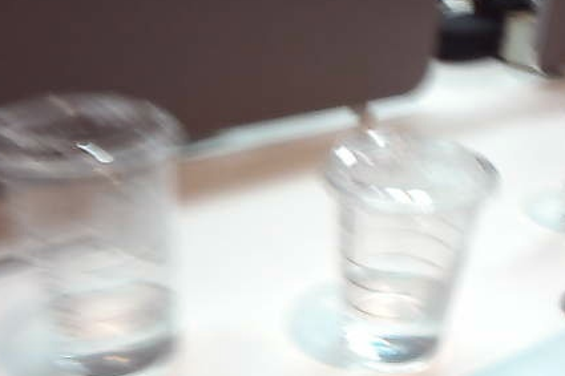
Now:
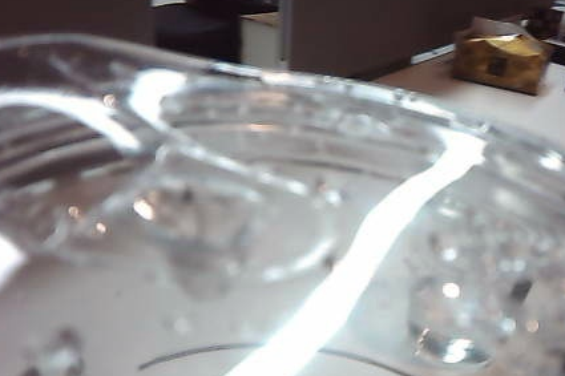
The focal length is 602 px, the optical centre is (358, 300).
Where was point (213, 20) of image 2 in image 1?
[487, 21]
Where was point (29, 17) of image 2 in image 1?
[365, 13]
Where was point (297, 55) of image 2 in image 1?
[546, 44]
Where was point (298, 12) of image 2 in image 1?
[551, 10]
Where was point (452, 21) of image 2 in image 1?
out of view
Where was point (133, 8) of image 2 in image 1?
[427, 8]
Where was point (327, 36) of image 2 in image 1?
out of view
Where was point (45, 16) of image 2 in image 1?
[373, 13]
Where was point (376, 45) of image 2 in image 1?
out of view
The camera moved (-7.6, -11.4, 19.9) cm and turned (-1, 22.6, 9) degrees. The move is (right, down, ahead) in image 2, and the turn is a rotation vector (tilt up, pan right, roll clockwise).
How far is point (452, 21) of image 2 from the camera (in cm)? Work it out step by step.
Match in image 1: out of view, so can't triangulate
Estimated depth ~ 102.2 cm
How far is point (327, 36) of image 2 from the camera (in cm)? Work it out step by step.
Match in image 1: out of view, so can't triangulate
Estimated depth ~ 76.3 cm
